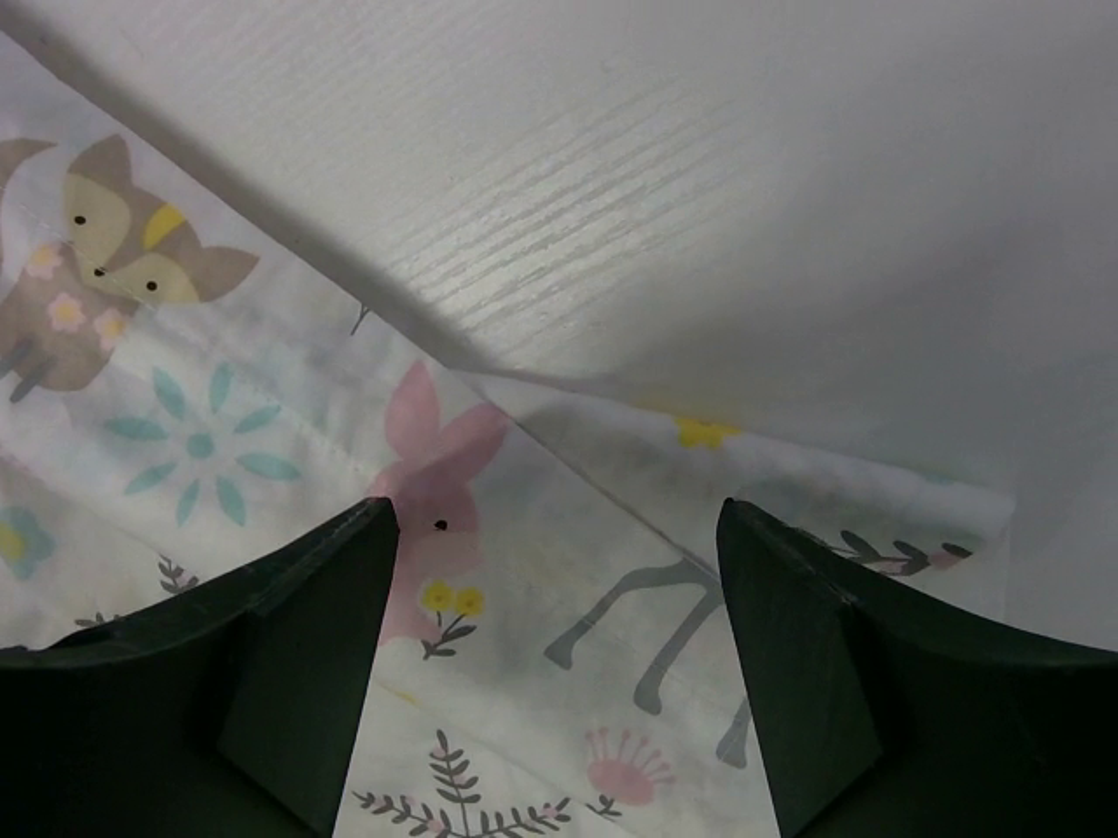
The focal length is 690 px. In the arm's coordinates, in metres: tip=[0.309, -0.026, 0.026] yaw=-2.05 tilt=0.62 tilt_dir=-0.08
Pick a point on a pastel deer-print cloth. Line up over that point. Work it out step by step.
Pastel deer-print cloth: pixel (203, 400)
Going straight down, the gripper lands at: (574, 482)
Error right in the image ≈ -0.087 m
Error up in the image ≈ 0.020 m
Image right, in the arm's axes = (cos(yaw), sin(yaw)) = (cos(-2.05), sin(-2.05)) = (-0.461, -0.887)
Image up, in the arm's axes = (-sin(yaw), cos(yaw)) = (0.887, -0.461)
Move = error right × image right + error up × image up = -0.087 × (-0.461, -0.887) + 0.020 × (0.887, -0.461) = (0.058, 0.068) m
Goal = tip + move = (0.309, -0.026) + (0.058, 0.068) = (0.367, 0.042) m
Distance to move = √(0.058² + 0.068²) = 0.089 m
Lined up already (within 0.02 m)? 0.089 ≥ 0.02, so no
